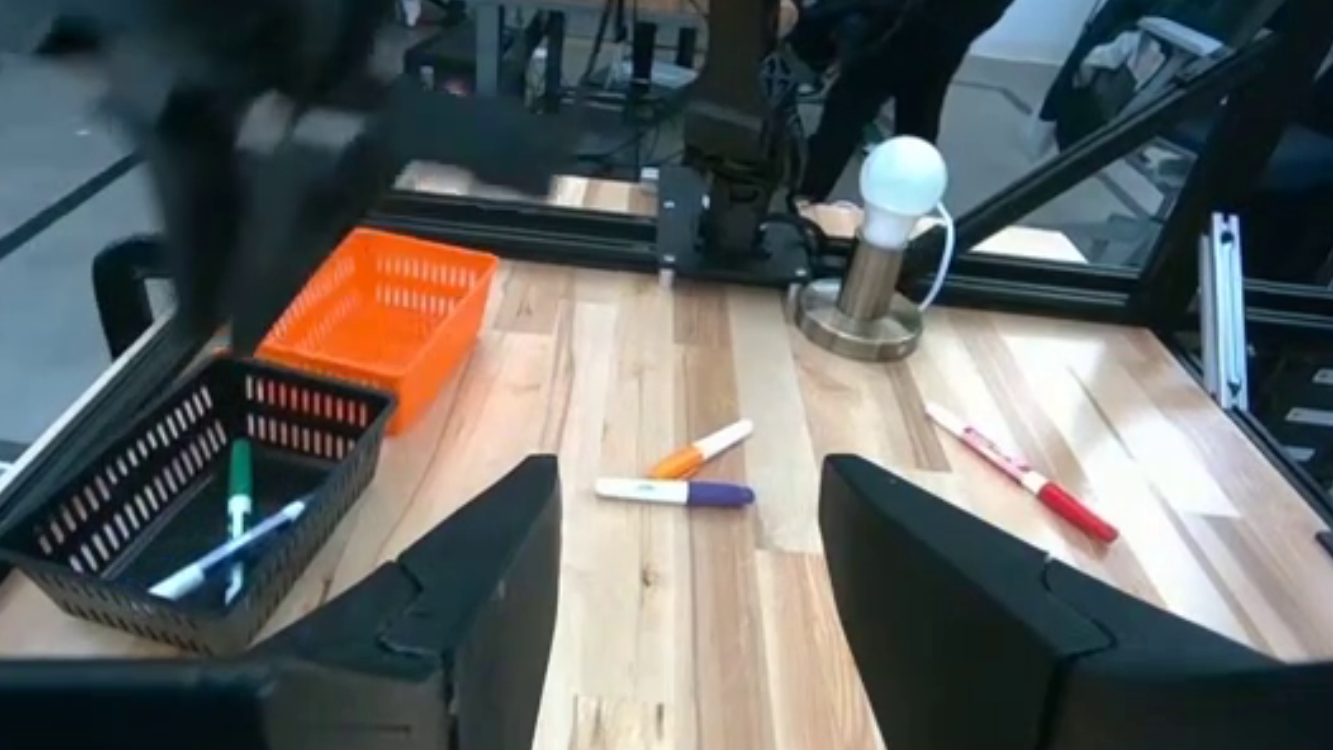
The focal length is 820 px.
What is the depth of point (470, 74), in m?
2.314
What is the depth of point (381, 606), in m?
0.066
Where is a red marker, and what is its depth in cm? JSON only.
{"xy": [1055, 497], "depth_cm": 48.5}
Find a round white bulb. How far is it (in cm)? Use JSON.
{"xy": [903, 171], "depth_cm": 55.3}
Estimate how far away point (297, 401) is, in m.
0.447
